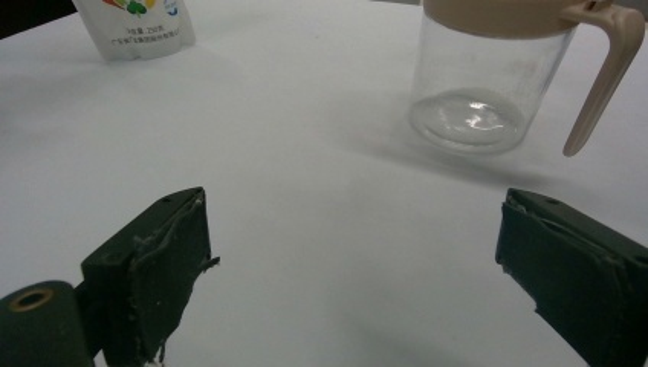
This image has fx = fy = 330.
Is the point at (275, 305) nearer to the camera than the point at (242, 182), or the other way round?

The point at (275, 305).

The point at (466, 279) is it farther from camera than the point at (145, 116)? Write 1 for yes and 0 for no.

0

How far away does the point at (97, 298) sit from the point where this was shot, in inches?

About 2.4 in.

